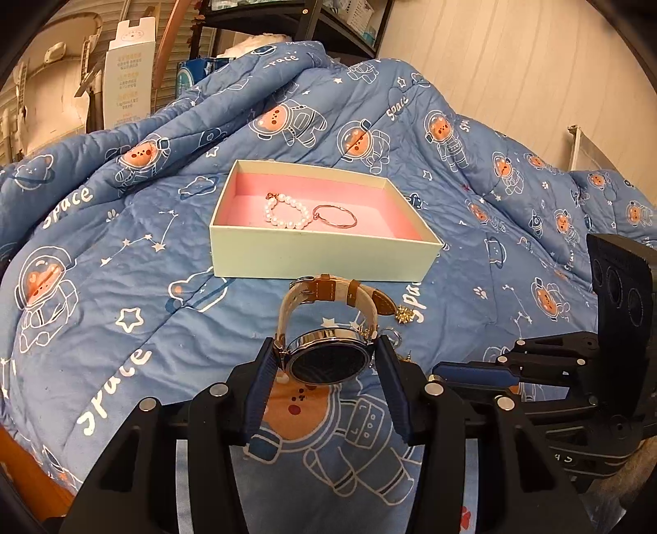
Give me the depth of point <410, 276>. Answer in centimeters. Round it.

24 centimeters.

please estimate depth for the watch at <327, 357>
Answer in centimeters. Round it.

11 centimeters.

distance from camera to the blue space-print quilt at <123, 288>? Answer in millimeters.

149 millimeters.

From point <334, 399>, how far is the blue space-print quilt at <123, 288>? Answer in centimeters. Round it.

18 centimeters.

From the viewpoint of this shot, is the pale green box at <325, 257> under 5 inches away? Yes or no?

No.

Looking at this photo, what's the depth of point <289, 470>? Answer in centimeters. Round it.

10 centimeters.

